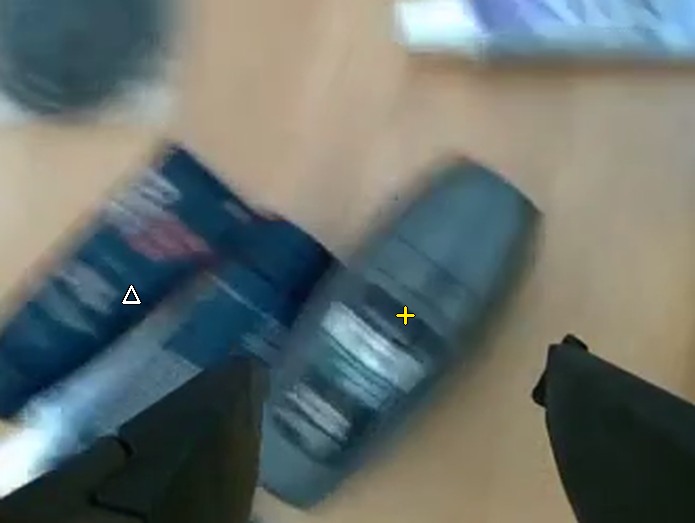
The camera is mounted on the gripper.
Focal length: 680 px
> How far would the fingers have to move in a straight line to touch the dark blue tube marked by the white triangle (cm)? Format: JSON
{"answer_cm": 13.2}
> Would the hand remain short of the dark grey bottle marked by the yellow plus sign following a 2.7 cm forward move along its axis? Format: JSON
{"answer": true}
